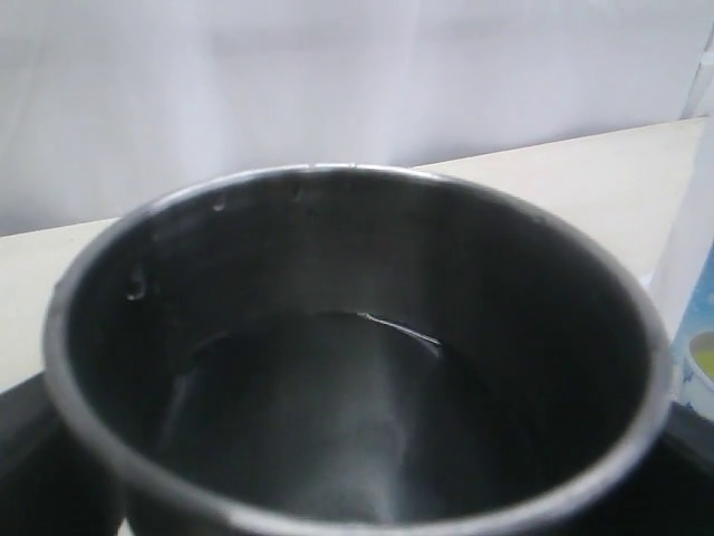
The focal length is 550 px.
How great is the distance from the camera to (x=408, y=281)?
0.425 feet

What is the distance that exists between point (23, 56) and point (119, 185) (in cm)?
10.2

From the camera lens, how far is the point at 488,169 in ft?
1.73

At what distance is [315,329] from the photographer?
0.13 meters

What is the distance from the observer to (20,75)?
1.105ft

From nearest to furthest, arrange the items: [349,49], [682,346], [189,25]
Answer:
[682,346] < [189,25] < [349,49]

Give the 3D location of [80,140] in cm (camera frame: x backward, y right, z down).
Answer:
(-37.2, -18.4, -6.9)

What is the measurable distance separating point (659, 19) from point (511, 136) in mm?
224

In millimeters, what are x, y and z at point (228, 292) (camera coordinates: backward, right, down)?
(-120, -28, 11)

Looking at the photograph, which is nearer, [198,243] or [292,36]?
[198,243]

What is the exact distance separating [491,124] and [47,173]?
406 mm

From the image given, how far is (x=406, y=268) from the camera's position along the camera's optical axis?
12.8cm

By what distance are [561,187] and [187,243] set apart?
0.46 meters

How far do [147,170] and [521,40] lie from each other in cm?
36.7

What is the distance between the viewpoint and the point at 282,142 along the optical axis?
0.45 metres

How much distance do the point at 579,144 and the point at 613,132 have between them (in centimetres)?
8.1

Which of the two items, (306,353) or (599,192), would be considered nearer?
(306,353)

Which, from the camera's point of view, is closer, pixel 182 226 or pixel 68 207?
pixel 182 226

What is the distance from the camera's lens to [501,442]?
0.370ft

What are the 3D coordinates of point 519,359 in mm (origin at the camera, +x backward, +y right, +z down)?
(-115, 34, 24)

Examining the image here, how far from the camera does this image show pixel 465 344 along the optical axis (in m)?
0.13

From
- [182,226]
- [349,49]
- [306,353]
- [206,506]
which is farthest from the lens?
[349,49]

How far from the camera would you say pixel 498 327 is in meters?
0.12
